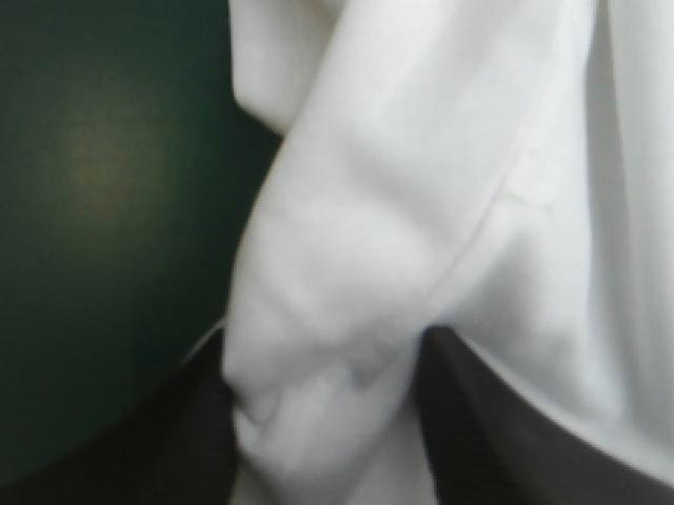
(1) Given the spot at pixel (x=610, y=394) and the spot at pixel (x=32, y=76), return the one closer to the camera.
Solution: spot at pixel (x=32, y=76)
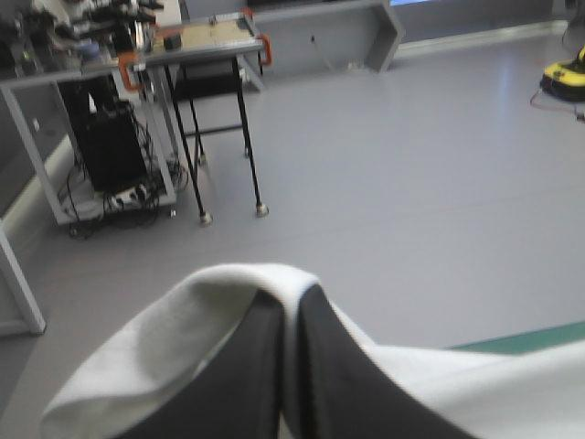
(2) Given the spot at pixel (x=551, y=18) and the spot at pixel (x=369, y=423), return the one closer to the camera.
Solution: spot at pixel (x=369, y=423)
